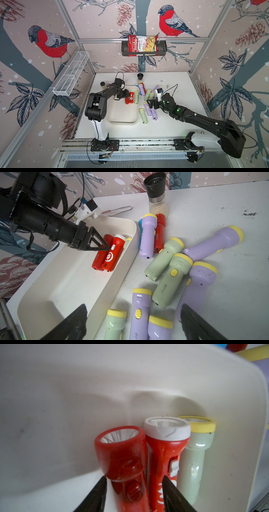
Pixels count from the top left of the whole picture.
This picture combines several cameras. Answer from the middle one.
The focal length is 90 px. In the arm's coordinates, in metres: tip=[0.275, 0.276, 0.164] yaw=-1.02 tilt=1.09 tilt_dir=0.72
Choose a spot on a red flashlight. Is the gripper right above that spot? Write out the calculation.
Red flashlight: at (159, 236)
Where the gripper would land: (151, 316)
Gap right in the picture ≈ 0.042 m
Gap up in the picture ≈ 0.190 m
Picture right, in the arm's axes = (cos(yaw), sin(yaw)) = (cos(-1.02), sin(-1.02)) = (0.523, -0.852)
Picture up, in the arm's axes = (-sin(yaw), cos(yaw)) = (0.852, 0.523)
Move = gap right · picture right + gap up · picture up = 0.042 · (0.523, -0.852) + 0.190 · (0.852, 0.523) = (0.184, 0.064) m
Target = tip + move = (0.275, 0.276) + (0.184, 0.064) = (0.459, 0.340) m
Length of the move = √(0.184² + 0.064²) = 0.195 m
Lined up (within 0.02 m)? 0.195 ≥ 0.02, so no
